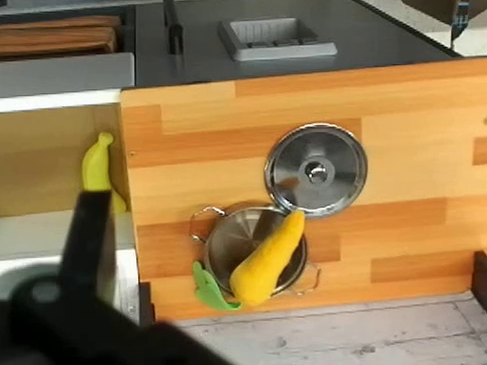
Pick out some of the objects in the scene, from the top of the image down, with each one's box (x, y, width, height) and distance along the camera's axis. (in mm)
- metal pot lid: [265, 123, 103, 94]; 686 mm
- metal pot: [189, 205, 132, 91]; 695 mm
- yellow corn toy: [229, 210, 76, 96]; 661 mm

